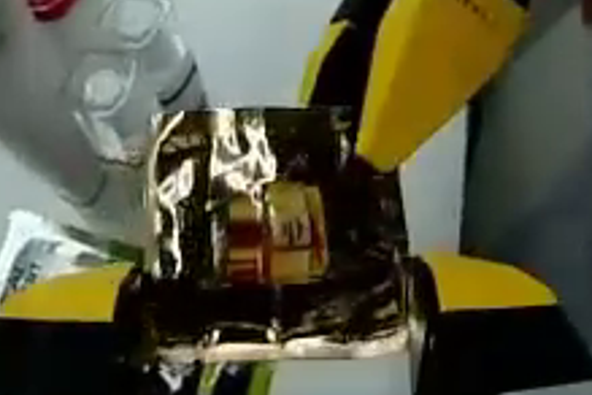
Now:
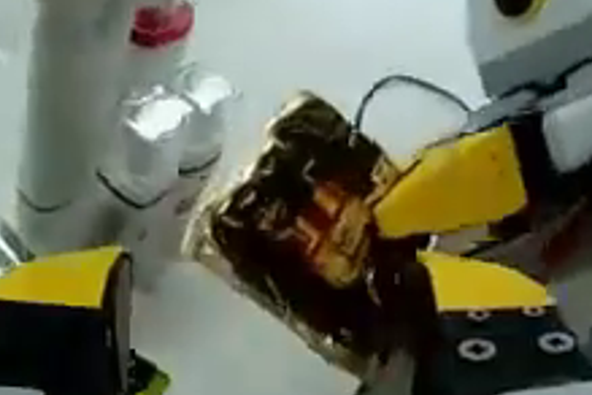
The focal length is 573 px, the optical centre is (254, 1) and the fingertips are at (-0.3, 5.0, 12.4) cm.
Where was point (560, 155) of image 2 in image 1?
out of view
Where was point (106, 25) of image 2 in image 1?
[7, 37]
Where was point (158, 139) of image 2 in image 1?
[117, 102]
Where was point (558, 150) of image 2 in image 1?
out of view
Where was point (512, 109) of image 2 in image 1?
out of view
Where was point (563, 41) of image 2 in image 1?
out of view
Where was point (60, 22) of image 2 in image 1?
out of view
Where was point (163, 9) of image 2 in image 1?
out of view
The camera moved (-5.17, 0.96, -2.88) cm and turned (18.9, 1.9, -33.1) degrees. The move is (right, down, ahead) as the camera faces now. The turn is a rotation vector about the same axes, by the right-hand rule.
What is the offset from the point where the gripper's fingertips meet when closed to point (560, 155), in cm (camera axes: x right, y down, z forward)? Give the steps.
Match in image 1: out of view, so can't triangulate
Estimated depth ≈ 15.6 cm
Right of the camera ≈ 9.6 cm
Down from the camera ≈ 4.8 cm
From the fingertips = (right, down, depth) - fingertips = (9.6, 4.8, 15.6) - (-0.3, 5.0, 12.4) = (9.9, -0.2, 3.2) cm
Between the fingers? no
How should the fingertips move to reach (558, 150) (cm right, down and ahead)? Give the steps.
Match in image 1: out of view, so can't triangulate
Estimated depth ≈ 15.7 cm
Right of the camera ≈ 9.5 cm
Down from the camera ≈ 4.6 cm
From the fingertips = (right, down, depth) - fingertips = (9.5, 4.6, 15.7) - (-0.3, 5.0, 12.4) = (9.8, -0.4, 3.3) cm
Between the fingers? no
